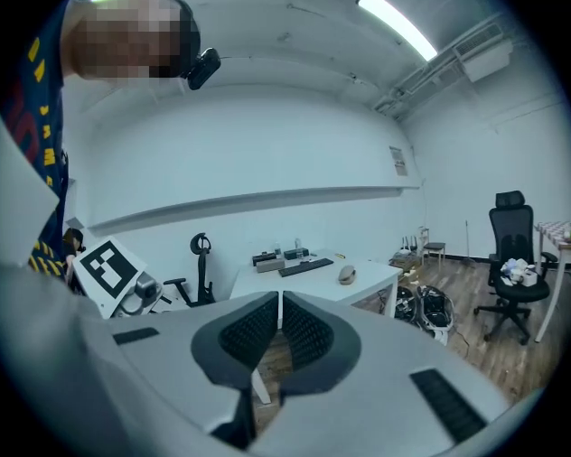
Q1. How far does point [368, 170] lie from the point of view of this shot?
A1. 5.4 ft

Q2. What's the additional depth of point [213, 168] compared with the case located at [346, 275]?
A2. 1.7 ft

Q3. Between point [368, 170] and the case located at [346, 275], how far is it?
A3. 5.5 ft

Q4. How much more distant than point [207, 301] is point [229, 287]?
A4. 1.0 ft

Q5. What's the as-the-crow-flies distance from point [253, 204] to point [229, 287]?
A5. 3.1 ft

